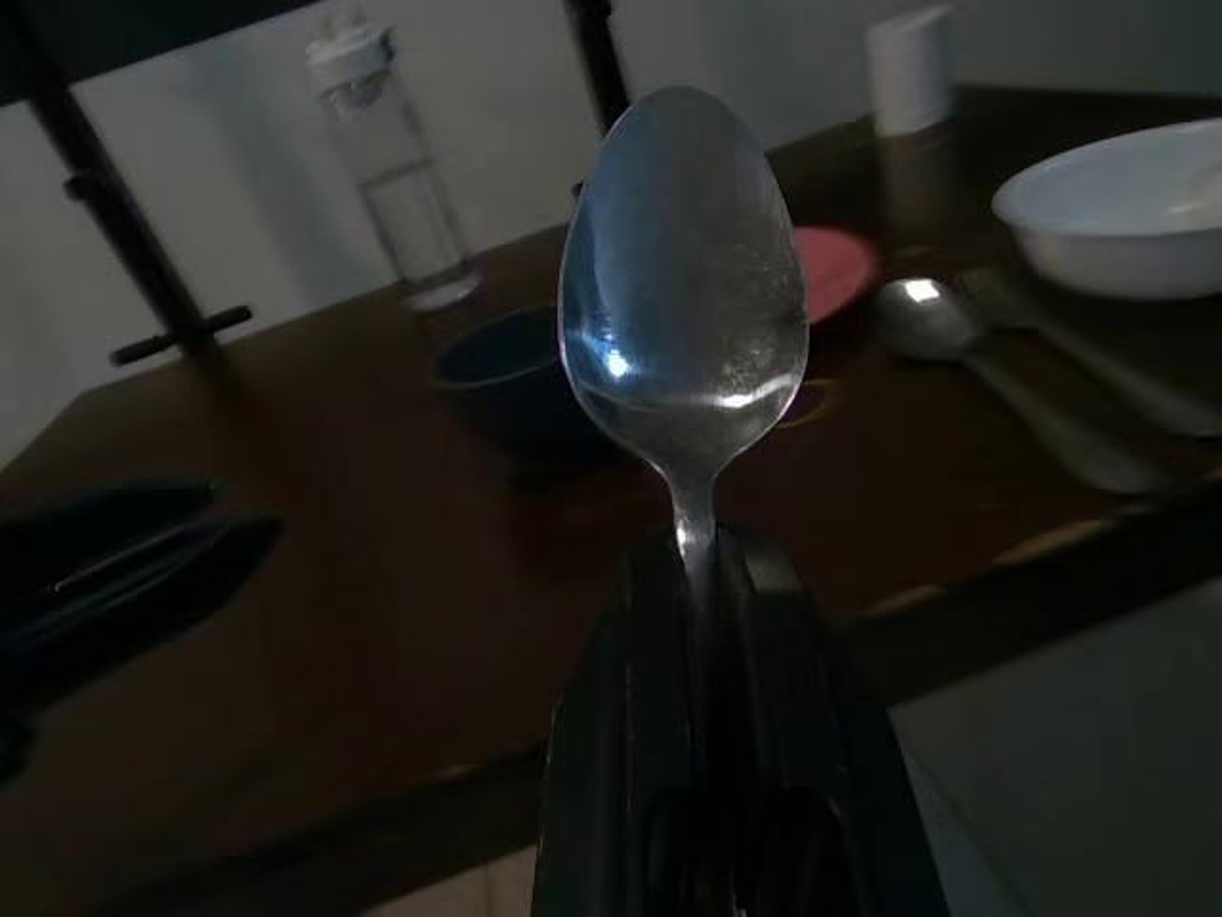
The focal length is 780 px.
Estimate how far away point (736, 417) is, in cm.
12.3
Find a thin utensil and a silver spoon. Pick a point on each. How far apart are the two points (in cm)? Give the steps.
Thin utensil: at (1173, 409), depth: about 30.4 cm
Silver spoon: at (680, 276), depth: about 12.8 cm
Gap in the image plane: about 20.9 cm
Depth gap = 30.4 - 12.8 = 17.6 cm
Distance = sqrt(gap in the image plane^2 + depth gap^2) = sqrt(20.9^2 + 17.6^2) = 27.3 cm
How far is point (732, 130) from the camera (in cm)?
13.7
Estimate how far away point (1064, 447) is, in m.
0.302
